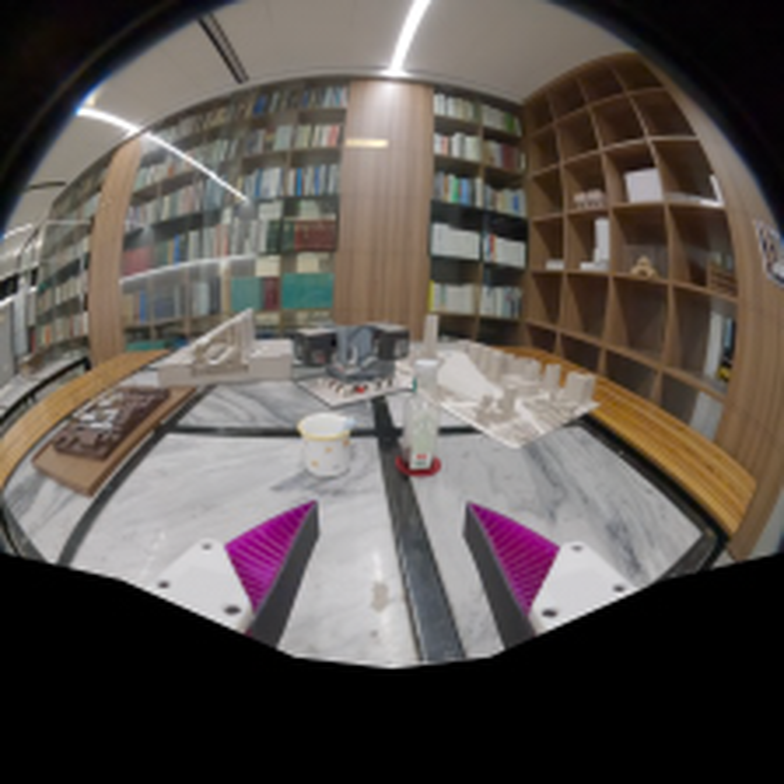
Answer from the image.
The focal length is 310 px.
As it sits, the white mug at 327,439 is 0.091m tall.
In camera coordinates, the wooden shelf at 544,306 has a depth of 2.594m.
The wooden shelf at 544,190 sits 2.158m from the camera.
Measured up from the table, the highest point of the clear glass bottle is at 0.200m.
